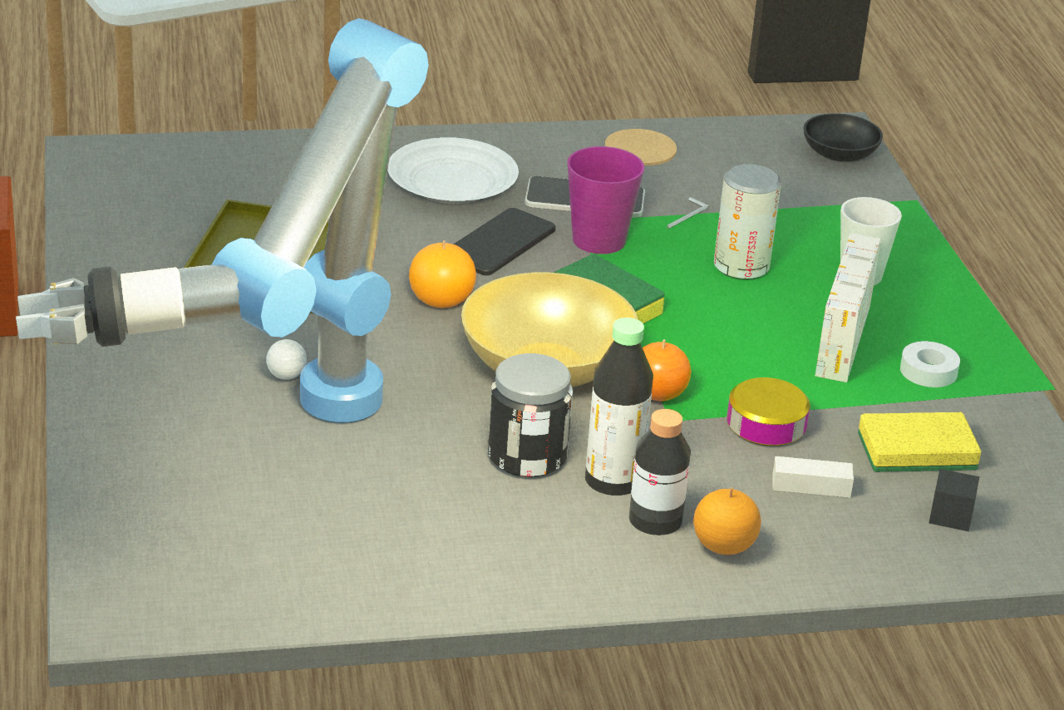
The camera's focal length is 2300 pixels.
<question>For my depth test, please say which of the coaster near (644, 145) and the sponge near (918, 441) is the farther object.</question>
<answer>coaster</answer>
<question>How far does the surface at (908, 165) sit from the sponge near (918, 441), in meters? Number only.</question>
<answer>2.18</answer>
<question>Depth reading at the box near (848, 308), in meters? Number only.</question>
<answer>2.47</answer>
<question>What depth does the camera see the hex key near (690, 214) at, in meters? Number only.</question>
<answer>2.79</answer>
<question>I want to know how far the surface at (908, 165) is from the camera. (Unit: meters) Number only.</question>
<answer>4.49</answer>
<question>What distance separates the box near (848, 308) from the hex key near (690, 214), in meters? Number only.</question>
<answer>0.38</answer>
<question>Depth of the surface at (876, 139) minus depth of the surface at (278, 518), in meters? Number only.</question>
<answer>0.71</answer>
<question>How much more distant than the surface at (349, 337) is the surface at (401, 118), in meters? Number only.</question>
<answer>2.17</answer>
